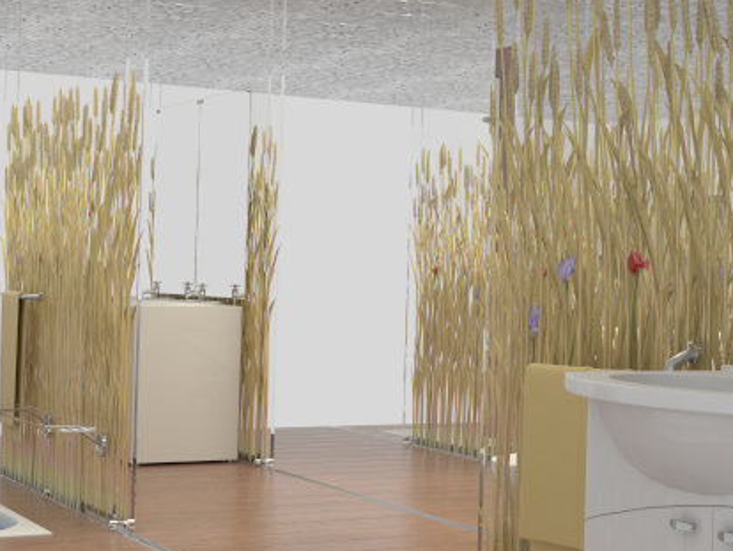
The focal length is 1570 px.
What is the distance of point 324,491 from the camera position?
710 centimetres

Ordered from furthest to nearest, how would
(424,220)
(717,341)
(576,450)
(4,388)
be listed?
(424,220), (4,388), (576,450), (717,341)

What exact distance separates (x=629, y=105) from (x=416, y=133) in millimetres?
6094

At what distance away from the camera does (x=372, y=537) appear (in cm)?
588

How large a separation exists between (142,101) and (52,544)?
165 centimetres

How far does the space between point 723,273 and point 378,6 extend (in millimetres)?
8048

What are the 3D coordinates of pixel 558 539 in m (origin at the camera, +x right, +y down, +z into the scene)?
(0.38, 0.51, 3.05)

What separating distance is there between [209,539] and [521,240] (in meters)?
2.74

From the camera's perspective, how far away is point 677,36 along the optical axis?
293 centimetres

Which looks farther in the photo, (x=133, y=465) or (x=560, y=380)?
(x=133, y=465)

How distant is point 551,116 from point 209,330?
489 centimetres

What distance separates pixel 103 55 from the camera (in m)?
6.16

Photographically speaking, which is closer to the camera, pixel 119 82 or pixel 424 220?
pixel 119 82

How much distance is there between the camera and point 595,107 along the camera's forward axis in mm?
3170

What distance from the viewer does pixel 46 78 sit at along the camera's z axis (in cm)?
687

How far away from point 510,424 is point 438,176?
18.2 ft

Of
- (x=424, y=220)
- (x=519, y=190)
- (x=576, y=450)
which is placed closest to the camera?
(x=576, y=450)

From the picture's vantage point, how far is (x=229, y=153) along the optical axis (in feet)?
27.2

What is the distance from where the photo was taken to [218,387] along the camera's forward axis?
8048mm

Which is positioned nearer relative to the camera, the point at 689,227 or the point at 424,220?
the point at 689,227

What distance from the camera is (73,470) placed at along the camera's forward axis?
20.9 ft

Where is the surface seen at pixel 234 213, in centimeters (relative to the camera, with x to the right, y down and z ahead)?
(-68, -32, 822)

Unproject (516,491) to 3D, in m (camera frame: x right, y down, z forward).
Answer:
(0.33, 0.47, 3.41)
